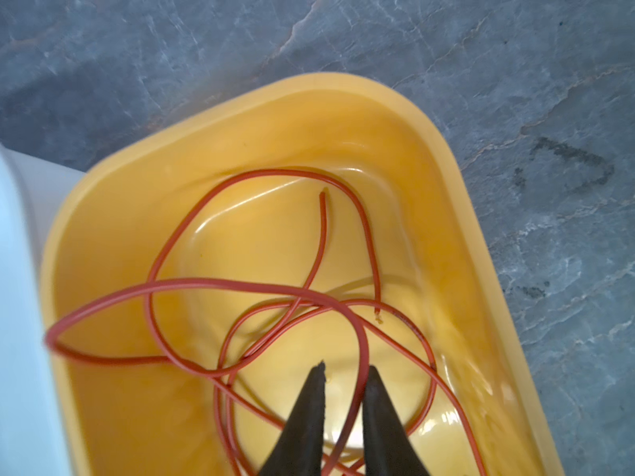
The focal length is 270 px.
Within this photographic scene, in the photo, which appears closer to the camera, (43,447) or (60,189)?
(43,447)

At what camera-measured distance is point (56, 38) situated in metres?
0.199

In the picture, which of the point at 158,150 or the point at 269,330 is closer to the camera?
the point at 158,150

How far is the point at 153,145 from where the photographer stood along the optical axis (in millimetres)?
105

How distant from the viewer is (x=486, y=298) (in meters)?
0.080

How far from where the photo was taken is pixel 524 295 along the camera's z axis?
0.441 ft

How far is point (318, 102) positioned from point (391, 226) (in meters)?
0.074

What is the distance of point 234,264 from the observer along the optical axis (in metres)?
0.165

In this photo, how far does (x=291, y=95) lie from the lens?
3.69 inches

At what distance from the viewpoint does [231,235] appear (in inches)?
6.48

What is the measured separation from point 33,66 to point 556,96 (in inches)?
13.27

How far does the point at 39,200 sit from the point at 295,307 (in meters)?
0.122

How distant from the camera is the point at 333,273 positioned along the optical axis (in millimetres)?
153

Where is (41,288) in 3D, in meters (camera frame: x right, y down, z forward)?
(-0.106, 0.018, 0.116)

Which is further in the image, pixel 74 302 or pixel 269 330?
pixel 269 330

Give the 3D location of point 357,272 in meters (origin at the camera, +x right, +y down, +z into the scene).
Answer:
(0.023, 0.018, 0.150)
